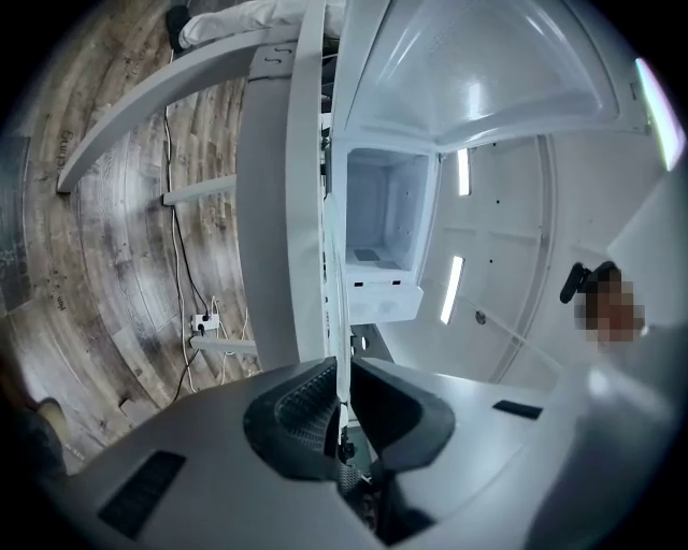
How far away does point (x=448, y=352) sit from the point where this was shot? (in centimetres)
About 267.2 cm.
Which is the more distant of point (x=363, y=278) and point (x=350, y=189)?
Point (x=350, y=189).
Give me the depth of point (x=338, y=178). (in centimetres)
About 27.8 cm.
